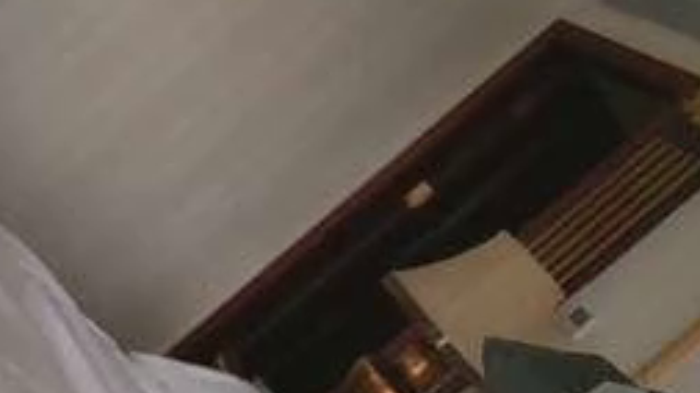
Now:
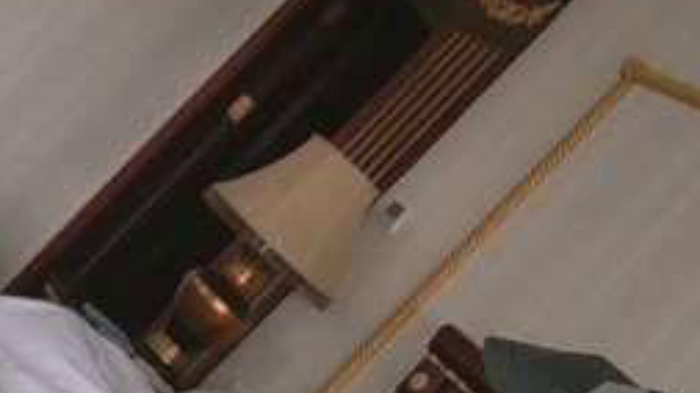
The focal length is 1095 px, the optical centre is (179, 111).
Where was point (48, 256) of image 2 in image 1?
[216, 324]
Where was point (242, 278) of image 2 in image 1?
[415, 369]
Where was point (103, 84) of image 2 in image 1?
[283, 159]
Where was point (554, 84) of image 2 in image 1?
out of view
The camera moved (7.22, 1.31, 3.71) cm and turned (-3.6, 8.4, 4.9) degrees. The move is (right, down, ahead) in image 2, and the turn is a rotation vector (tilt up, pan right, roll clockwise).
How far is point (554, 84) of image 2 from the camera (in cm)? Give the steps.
In image 1: out of view, so can't triangulate
Depth by eye ≈ 287.5 cm
